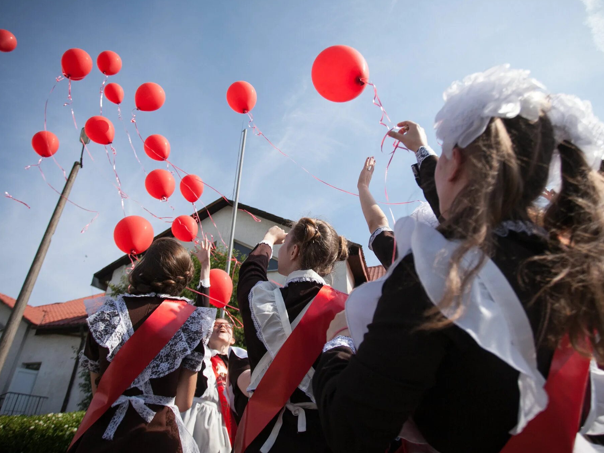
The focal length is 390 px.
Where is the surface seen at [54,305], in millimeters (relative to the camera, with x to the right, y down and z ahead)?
(-10578, 3383, 16994)

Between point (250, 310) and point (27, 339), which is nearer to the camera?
point (250, 310)

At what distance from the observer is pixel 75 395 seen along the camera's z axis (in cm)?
1204

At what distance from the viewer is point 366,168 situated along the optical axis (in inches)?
83.0

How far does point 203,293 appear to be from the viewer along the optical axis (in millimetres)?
2552

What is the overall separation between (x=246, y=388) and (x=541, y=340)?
4.49ft

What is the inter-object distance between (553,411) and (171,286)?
1912mm

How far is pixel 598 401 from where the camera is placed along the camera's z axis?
89cm

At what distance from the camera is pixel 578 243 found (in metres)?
0.78

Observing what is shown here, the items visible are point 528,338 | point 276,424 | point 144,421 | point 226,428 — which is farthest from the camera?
point 226,428

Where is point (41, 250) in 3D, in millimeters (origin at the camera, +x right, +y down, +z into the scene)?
(-4651, 424, 7067)

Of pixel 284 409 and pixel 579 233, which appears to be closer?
pixel 579 233

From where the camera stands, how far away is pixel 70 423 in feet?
18.0

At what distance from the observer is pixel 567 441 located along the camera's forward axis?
2.61ft

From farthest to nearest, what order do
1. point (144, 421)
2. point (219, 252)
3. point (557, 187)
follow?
1. point (219, 252)
2. point (144, 421)
3. point (557, 187)

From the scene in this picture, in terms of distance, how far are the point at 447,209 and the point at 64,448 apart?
6.34 meters

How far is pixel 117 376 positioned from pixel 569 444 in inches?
71.9

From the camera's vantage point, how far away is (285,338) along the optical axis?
5.49 ft

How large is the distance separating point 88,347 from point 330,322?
1303 millimetres

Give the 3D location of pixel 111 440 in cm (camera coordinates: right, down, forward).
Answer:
(-84, 94, 178)

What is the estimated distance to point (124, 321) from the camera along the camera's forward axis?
6.81ft

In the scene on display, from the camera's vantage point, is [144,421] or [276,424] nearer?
[276,424]

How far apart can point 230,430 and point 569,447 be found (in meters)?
2.70
